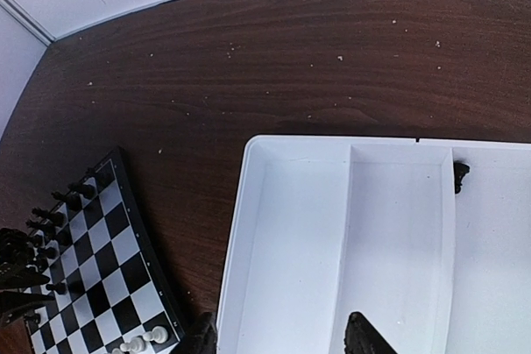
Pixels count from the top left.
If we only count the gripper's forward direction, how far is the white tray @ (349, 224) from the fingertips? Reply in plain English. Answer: 0.131 m ahead.
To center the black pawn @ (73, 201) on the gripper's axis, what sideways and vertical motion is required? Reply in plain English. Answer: It's 0.253 m to the left and 0.073 m down in the gripper's frame.
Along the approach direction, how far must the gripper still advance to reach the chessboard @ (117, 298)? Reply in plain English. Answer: About 0.114 m, forward only.
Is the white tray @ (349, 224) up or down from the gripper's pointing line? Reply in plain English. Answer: You'd move down.
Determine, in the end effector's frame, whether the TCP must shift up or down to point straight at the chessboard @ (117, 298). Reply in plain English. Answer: It's down.
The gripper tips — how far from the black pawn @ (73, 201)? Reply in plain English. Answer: Looks like 0.332 m.
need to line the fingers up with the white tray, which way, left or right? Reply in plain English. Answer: Hmm, right.
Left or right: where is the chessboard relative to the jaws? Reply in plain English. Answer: My answer: left.
